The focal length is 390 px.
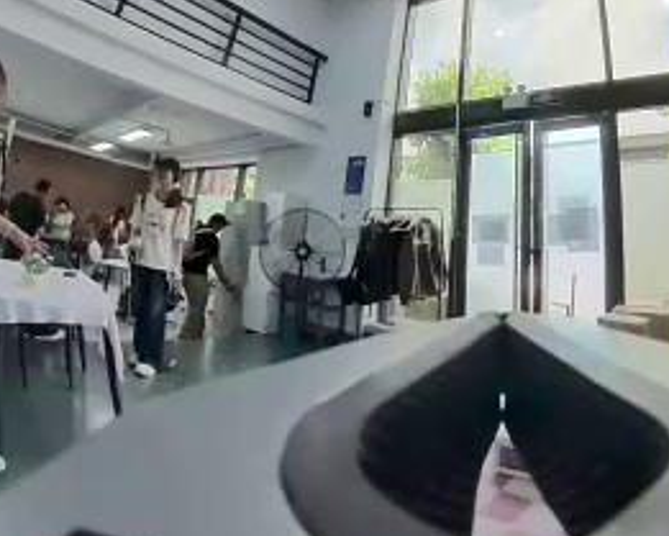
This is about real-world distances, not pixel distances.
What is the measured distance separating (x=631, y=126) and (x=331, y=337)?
3.827 meters

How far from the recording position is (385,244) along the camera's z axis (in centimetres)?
385.3

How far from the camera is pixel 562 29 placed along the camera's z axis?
2855 mm

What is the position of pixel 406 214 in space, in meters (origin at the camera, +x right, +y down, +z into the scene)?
(0.752, -0.561, 4.198)

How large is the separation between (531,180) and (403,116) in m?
1.803

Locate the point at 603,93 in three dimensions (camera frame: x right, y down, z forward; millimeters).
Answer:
(2342, -1450, 2600)

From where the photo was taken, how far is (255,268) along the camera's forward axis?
512.2cm

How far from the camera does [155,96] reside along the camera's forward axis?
4138 millimetres

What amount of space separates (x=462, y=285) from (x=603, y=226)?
153.3 centimetres

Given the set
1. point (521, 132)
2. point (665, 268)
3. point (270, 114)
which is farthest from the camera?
point (270, 114)

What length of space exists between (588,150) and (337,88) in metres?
3.325

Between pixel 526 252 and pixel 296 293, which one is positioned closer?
pixel 526 252

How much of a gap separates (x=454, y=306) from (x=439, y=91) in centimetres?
240.8

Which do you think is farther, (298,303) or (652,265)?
(298,303)

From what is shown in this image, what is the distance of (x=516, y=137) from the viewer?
3.319 metres

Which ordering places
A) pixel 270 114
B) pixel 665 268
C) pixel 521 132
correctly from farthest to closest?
pixel 270 114, pixel 521 132, pixel 665 268

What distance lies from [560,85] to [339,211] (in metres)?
2.880

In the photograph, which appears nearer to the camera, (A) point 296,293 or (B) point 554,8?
(B) point 554,8

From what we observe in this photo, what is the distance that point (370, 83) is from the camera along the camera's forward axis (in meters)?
4.380

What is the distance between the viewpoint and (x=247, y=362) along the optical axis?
155.91 inches

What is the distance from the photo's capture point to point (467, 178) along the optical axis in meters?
3.764

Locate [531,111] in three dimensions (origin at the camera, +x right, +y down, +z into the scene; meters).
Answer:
(1.836, -1.436, 3.141)

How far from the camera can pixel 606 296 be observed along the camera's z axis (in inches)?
111.65
